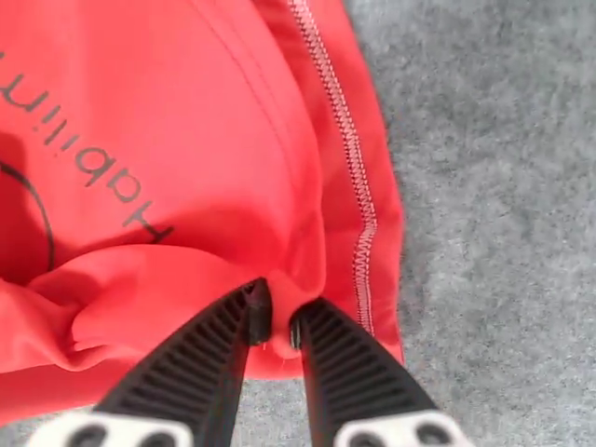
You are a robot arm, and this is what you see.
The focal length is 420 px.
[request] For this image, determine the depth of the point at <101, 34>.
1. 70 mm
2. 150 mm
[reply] 2. 150 mm
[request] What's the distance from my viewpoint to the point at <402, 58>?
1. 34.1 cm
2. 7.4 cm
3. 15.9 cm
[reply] 3. 15.9 cm
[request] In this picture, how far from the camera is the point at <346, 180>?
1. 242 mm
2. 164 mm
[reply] 2. 164 mm
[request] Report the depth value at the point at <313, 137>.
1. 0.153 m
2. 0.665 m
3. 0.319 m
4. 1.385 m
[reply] 1. 0.153 m
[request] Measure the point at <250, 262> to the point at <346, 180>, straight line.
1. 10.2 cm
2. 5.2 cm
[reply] 2. 5.2 cm
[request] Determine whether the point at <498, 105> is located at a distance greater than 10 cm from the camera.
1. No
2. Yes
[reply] 2. Yes
